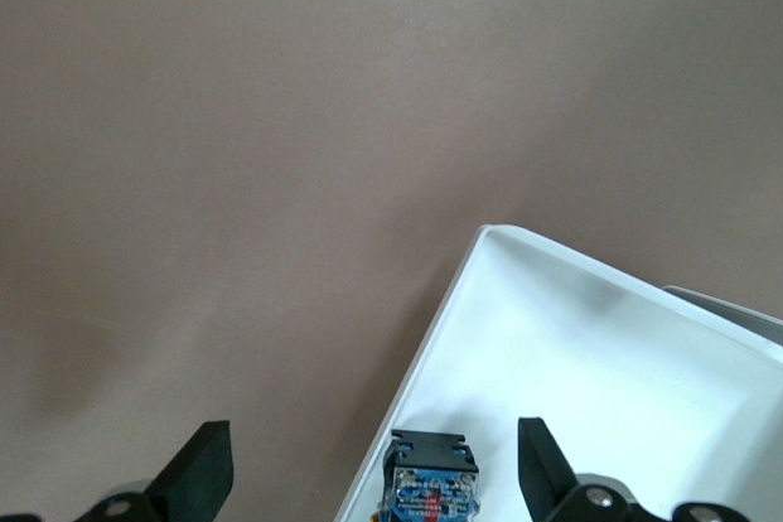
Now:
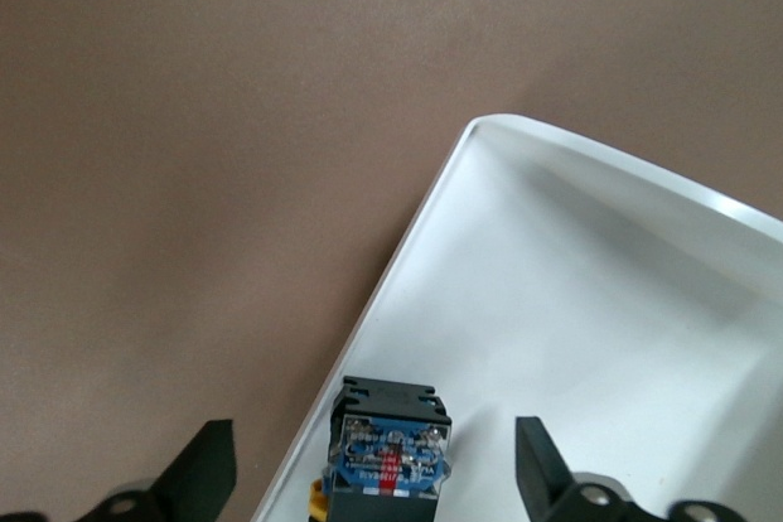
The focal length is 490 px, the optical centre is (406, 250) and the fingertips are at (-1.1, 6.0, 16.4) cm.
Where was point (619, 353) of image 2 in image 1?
[618, 403]
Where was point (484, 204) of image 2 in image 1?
[498, 294]
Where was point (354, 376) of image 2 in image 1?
[401, 429]
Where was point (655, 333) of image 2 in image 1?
[647, 385]
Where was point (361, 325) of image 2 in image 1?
[404, 390]
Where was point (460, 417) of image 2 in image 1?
[486, 461]
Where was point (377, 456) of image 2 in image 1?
[422, 498]
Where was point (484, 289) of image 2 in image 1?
[502, 357]
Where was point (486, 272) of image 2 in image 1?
[503, 344]
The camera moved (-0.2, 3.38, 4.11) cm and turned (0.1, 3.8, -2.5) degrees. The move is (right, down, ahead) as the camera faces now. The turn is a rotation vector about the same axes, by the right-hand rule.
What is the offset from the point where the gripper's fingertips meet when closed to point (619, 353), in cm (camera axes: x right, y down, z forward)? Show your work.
Match in image 1: (618, 403)
Lens distortion: small
With the camera's turn undone = (618, 403) rotated by (-0.1, -3.8, 2.5) degrees = (574, 408)
Disparity in y = 408 - 353 = 55 px
Pixels from centre = 408 - 250 = 158 px
Depth = (focal length * move down - pixels from centre * move ahead) / disparity = (490 * 3.38 - 158 * 4.11) / 55 = (1656.2 - 649.38) / 55 = 1006.82 / 55 = 18.3 cm
Right of the camera = (x - centre x) * depth / focal length = (619 - 406) * 18.3 / 490 = 8.0 cm
Down from the camera = (y - centre y) * depth / focal length = (353 - 250) * 18.3 / 490 = 3.8 cm
From the fingertips = (right, down, depth) - fingertips = (8.0, 3.8, 18.3) - (-1.1, 6.0, 16.4) = (9.1, -2.2, 1.9) cm
Between the fingers? no
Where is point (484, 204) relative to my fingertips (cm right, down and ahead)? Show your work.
Match in image 1: (498, 294)
Lens distortion: small
With the camera's turn undone = (498, 294) rotated by (-0.1, -3.8, 2.5) degrees = (463, 298)
Disparity in y = 298 - 204 = 94 px
Pixels from centre = 298 - 250 = 48 px
Depth = (focal length * move down - pixels from centre * move ahead) / disparity = (490 * 3.38 - 48 * 4.11) / 94 = (1656.2 - 197.28) / 94 = 1458.92 / 94 = 15.5 cm
Right of the camera = (x - centre x) * depth / focal length = (484 - 406) * 15.5 / 490 = 2.5 cm
Down from the camera = (y - centre y) * depth / focal length = (204 - 250) * 15.5 / 490 = -1.5 cm
From the fingertips = (right, down, depth) - fingertips = (2.5, -1.5, 15.5) - (-1.1, 6.0, 16.4) = (3.6, -7.5, -0.9) cm
Between the fingers? no
